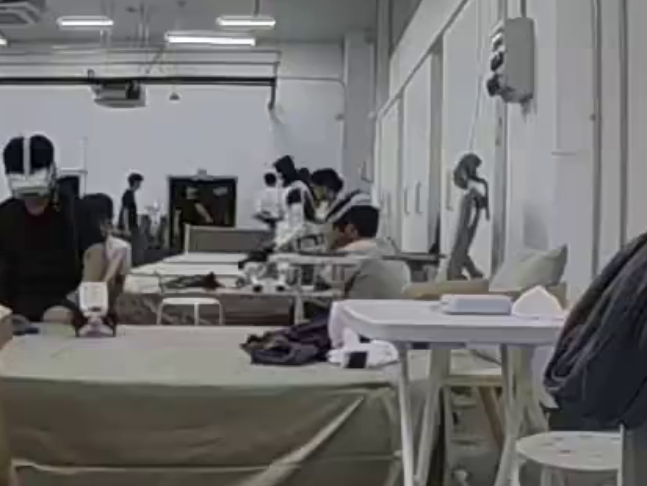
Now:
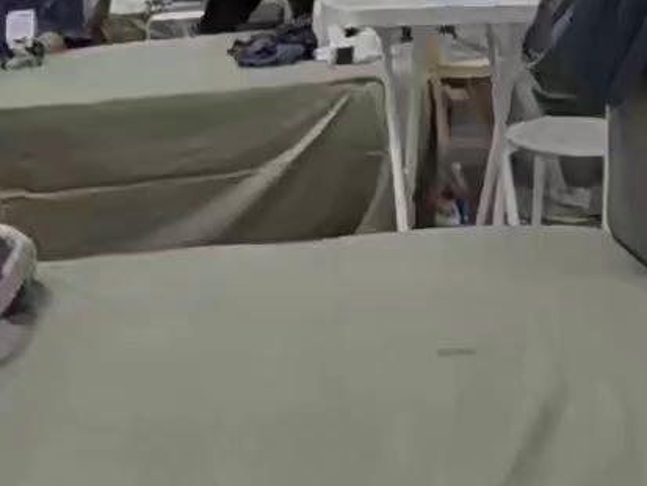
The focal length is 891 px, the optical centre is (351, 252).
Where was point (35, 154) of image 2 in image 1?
[50, 426]
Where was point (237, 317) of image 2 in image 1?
out of view
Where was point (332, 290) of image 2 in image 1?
out of view
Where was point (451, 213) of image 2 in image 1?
out of view
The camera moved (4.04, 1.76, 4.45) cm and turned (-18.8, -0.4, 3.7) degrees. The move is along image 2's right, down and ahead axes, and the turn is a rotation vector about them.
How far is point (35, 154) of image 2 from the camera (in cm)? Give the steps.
Match in image 1: (50, 426)
Lens distortion: too large to triangulate
Depth ≈ 204.9 cm
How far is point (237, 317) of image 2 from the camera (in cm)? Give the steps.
Match in image 1: out of view, so can't triangulate
Depth ≈ 87.5 cm
